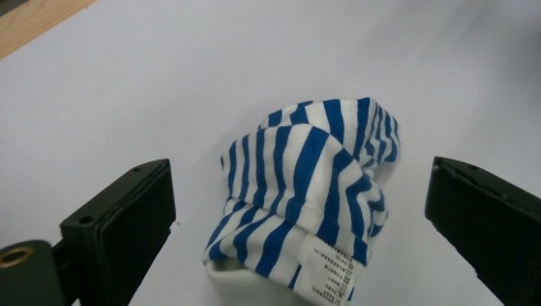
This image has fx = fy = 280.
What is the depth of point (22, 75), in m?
0.259
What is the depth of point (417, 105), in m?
0.243
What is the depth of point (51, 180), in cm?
21.4
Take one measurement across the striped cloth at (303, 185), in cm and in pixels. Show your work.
Physical size ≈ 9.1 cm
Edge pixels: (284, 284), (320, 102)
Size in the image = √((320 - 284)² + (284 - 102)²) = 186 px
